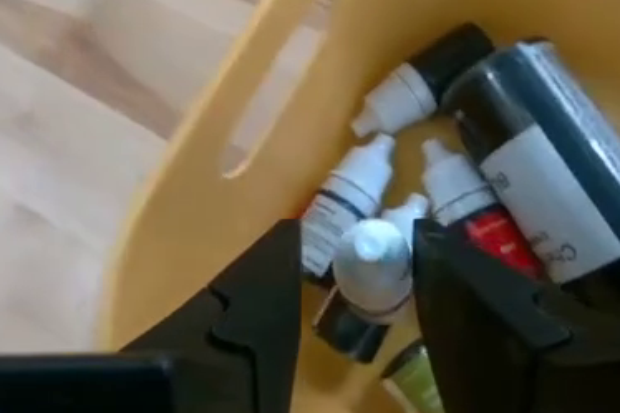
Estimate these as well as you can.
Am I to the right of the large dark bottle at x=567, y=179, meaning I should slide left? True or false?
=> False
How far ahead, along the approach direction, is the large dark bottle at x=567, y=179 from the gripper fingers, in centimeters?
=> 2.4
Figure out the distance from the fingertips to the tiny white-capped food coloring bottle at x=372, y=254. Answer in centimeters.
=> 0.7
